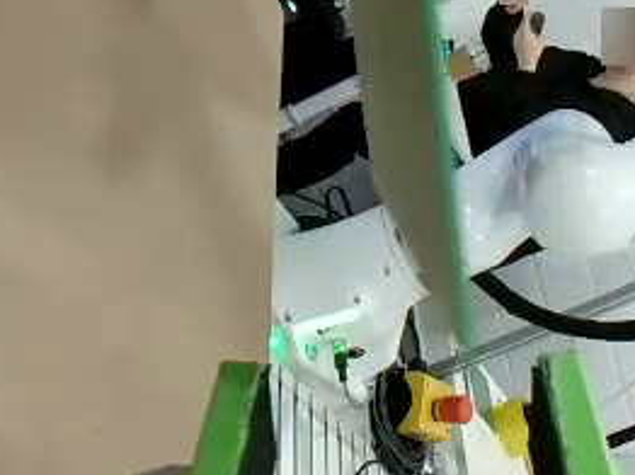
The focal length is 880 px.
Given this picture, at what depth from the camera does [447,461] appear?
3.825 ft

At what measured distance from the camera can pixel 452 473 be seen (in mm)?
1162

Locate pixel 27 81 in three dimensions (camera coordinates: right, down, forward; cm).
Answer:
(-16.0, -8.3, 46.0)

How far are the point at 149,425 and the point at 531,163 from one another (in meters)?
0.521

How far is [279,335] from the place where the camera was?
902mm

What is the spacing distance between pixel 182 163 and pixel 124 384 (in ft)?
0.638

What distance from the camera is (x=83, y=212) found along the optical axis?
1.524ft

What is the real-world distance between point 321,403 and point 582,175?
1.215 ft

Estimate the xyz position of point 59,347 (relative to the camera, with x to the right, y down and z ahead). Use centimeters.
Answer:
(-12.2, 5.3, 40.4)

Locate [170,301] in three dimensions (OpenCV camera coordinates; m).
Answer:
(-0.085, 0.038, 0.507)

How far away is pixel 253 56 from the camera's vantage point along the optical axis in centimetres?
78.4

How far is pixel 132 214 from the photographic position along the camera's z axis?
0.506m

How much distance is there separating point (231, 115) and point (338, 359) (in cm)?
34.3

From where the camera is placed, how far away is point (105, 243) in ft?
1.541

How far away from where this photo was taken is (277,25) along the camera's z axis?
2.858ft

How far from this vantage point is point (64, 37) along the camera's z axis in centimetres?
50.8

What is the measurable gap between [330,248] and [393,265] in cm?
7.3
